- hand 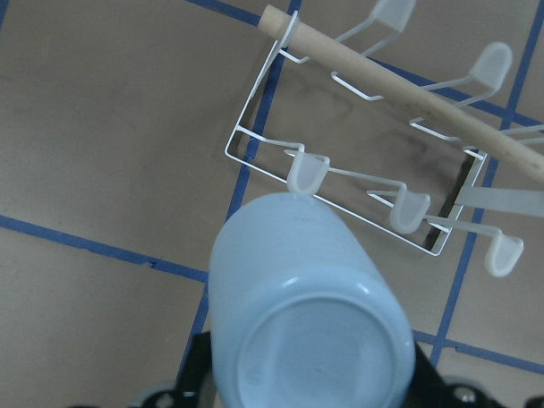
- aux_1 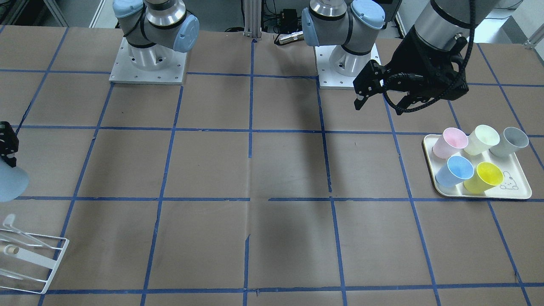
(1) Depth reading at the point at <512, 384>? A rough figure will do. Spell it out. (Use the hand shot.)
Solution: forty-four centimetres
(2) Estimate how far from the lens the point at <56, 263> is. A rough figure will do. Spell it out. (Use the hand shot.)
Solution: thirty-seven centimetres
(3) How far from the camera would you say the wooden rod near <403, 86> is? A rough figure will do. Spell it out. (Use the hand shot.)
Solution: twenty-two centimetres
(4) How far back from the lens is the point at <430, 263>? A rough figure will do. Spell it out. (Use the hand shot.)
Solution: forty-two centimetres
